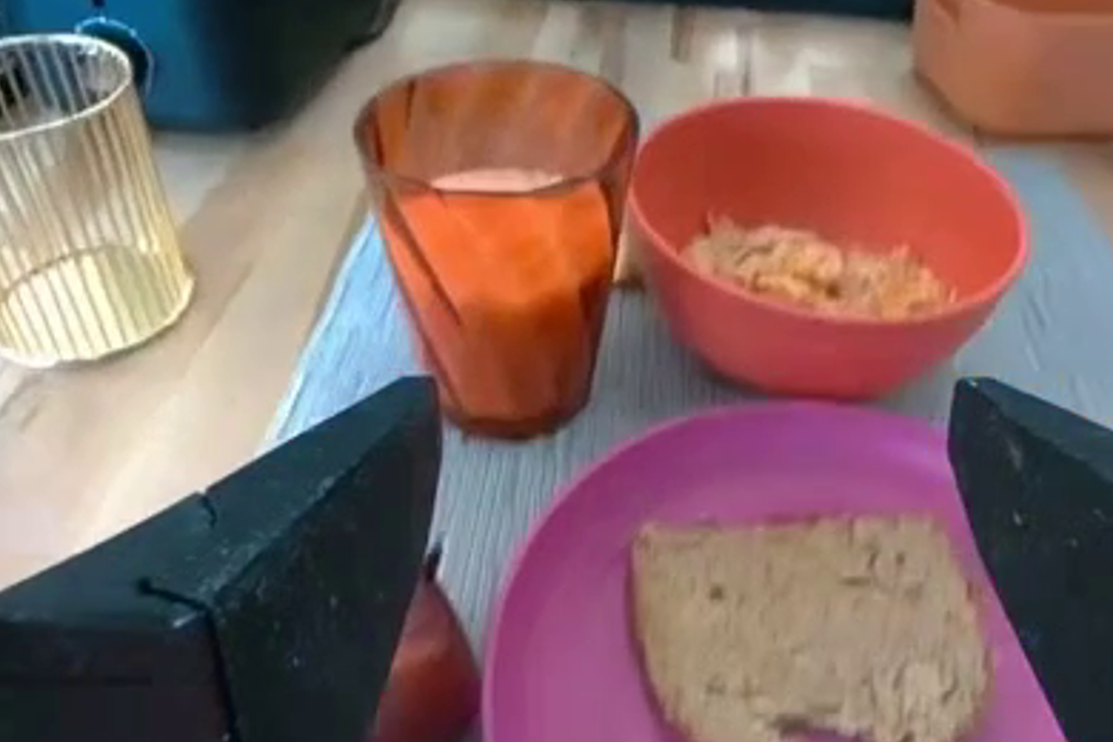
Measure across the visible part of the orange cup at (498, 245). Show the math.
Physical span ≈ 7.5 cm
Edge pixels: (380, 224), (611, 266)
Span in the image = √((611 - 380)² + (266 - 224)²) = 235 px
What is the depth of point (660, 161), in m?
0.396
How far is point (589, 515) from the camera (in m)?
0.294
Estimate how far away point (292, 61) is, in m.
0.497
